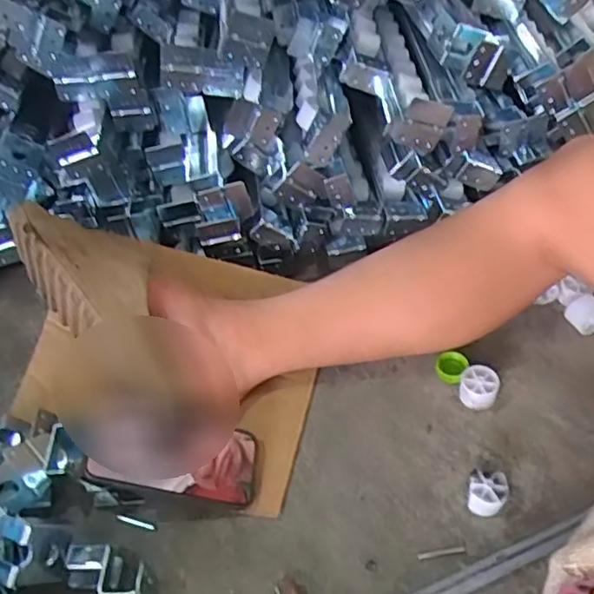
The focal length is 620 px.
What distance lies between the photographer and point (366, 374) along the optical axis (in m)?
0.626

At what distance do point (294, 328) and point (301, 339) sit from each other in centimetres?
1.3

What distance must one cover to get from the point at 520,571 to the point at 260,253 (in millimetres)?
411

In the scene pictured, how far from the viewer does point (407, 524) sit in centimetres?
52.3

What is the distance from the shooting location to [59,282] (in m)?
0.561

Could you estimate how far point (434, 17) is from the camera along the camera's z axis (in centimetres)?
69.2

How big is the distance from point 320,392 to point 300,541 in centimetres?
14.9

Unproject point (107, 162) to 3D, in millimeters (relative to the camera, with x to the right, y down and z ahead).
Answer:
(-215, -152, 703)

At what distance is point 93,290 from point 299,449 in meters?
0.239

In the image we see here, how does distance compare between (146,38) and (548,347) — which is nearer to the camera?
(548,347)

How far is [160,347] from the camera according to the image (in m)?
0.582

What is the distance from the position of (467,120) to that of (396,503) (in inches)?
14.61

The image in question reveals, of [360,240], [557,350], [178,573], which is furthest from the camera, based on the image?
[360,240]

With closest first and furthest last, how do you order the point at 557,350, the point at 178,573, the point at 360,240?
the point at 178,573 → the point at 557,350 → the point at 360,240

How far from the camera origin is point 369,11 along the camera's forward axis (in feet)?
2.403

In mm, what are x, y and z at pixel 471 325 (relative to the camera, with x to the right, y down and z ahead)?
(161, 26, 571)

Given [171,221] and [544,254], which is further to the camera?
[171,221]

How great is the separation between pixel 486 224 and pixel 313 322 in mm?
183

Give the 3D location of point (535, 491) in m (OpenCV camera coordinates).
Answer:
(0.203, 0.166, 0.527)

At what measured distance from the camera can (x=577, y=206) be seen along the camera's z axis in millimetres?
529

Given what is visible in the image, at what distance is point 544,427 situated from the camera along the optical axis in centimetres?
56.8

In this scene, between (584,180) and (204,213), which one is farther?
(204,213)

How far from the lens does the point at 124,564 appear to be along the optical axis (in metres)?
0.527
